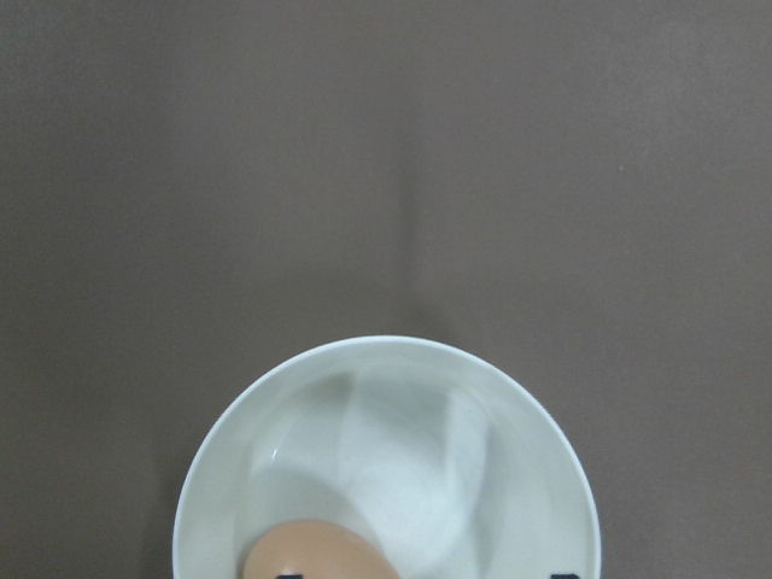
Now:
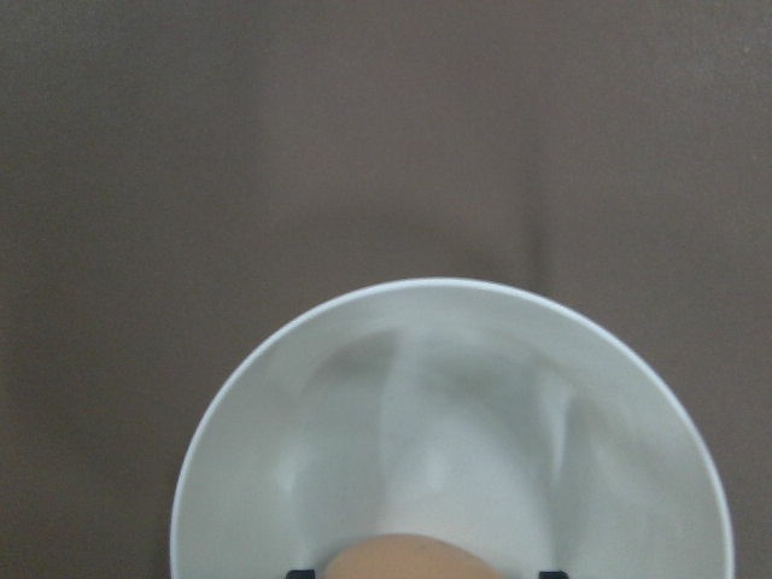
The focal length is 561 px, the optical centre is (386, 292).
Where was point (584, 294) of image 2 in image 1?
[502, 344]
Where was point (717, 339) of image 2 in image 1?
[605, 379]
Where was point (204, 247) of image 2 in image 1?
[189, 303]
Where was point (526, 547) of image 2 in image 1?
[457, 550]
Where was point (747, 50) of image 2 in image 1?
[627, 152]
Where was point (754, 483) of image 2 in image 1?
[635, 493]
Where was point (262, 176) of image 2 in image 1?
[240, 244]
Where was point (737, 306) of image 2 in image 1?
[620, 353]
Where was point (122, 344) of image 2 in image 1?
[115, 386]
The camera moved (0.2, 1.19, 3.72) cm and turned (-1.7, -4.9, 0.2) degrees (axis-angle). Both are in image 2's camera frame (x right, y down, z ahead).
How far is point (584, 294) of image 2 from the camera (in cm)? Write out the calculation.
Match in image 1: (502, 344)
Lens distortion: small
Without the rotation = (502, 344) rotated by (1.7, 4.9, -0.2) degrees = (553, 328)
Shift in y = 328 − 294 = 34 px
Pixels from centre = 328 − 292 = 36 px
Depth = (focal length × move down − pixels from centre × move ahead) / shift = (561 × 1.19 − 36 × 3.72) / 34 = (667.59 − 133.92) / 34 = 533.67 / 34 = 15.7 cm
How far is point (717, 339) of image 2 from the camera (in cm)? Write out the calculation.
Match in image 1: (605, 379)
Lens distortion: small
Without the rotation = (605, 379) rotated by (1.7, 4.9, -0.2) degrees = (662, 364)
Shift in x = 662 − 717 = -55 px
Pixels from centre = 662 − 386 = 276 px
Depth = (focal length × move right − pixels from centre × move ahead) / shift = (561 × 0.2 − 276 × 3.72) / (-55) = (112.2 − 1026.72) / (-55) = -914.52 / (-55) = 16.6 cm
